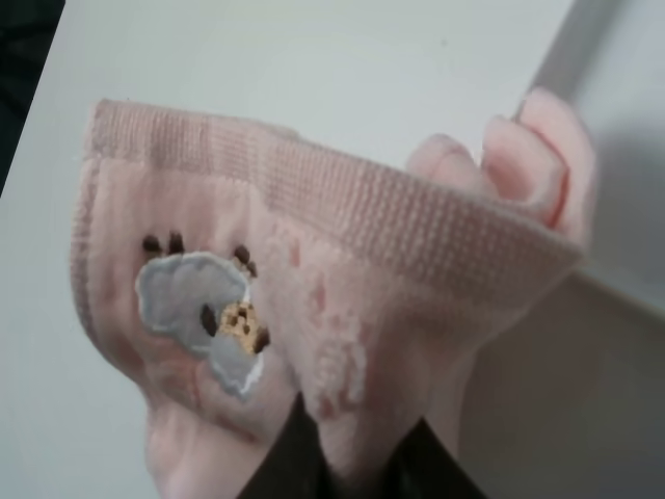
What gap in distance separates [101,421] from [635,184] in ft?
0.957

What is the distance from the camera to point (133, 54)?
0.357 meters

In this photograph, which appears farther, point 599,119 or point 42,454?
point 42,454

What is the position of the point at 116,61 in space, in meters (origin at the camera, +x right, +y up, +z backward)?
(-0.125, 0.109, -0.367)

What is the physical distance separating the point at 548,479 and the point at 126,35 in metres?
0.315

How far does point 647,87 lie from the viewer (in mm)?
181

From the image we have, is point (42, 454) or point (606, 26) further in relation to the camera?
point (42, 454)

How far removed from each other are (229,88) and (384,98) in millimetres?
94

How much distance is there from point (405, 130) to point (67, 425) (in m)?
0.269

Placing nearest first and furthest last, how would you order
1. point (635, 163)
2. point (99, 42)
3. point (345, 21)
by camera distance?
point (635, 163), point (345, 21), point (99, 42)

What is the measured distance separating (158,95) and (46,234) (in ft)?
0.440

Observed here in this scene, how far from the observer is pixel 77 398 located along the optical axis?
0.365 m

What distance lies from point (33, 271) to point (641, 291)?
36.5 centimetres

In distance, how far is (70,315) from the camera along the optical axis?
379mm

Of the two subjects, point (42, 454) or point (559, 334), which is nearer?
point (559, 334)

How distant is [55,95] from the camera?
0.413 metres

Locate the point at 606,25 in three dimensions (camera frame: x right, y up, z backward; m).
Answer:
(0.080, 0.067, -0.189)

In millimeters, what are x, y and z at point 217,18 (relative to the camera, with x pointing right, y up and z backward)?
(-57, 113, -310)

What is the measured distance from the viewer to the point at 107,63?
37.4 cm

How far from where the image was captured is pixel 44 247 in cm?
40.6

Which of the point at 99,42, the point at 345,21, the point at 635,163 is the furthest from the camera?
the point at 99,42

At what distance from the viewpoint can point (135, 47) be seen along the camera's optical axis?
35.6 cm

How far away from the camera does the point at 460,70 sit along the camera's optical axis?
0.721 ft
